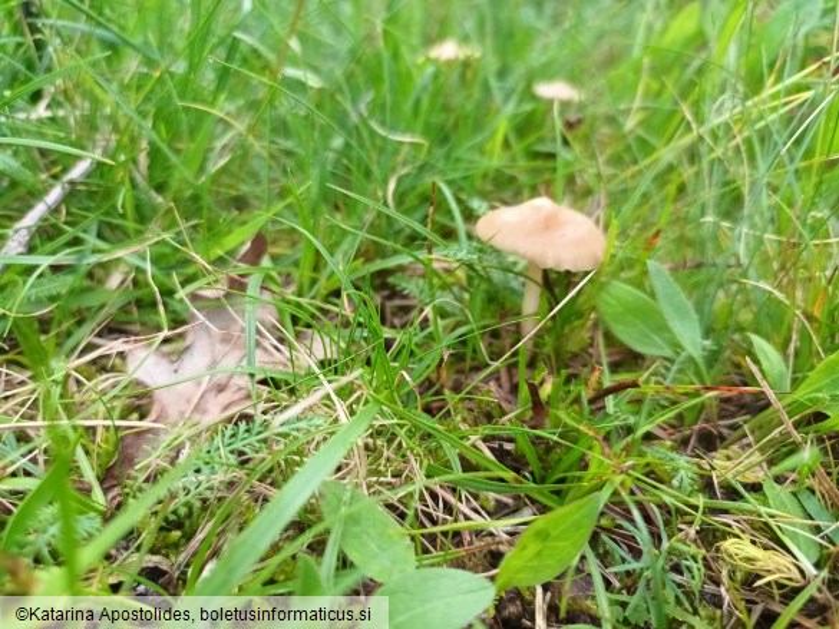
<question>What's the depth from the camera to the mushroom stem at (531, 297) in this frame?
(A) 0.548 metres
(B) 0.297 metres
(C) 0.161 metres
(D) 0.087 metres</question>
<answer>B</answer>
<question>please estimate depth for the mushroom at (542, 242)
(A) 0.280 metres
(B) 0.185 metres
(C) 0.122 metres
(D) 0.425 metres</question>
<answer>A</answer>
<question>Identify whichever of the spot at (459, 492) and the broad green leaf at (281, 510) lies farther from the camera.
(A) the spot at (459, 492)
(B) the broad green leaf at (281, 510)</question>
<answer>A</answer>
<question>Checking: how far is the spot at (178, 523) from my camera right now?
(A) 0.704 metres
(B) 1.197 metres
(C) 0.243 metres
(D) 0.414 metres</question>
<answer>C</answer>
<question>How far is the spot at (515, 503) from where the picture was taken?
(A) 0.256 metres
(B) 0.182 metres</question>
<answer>A</answer>
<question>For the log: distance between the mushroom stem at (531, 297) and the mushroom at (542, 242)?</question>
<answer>0.022 metres</answer>
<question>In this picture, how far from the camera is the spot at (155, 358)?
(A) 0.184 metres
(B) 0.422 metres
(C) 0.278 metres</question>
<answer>C</answer>
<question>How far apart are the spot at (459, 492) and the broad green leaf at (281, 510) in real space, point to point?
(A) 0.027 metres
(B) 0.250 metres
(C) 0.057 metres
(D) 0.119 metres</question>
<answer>C</answer>
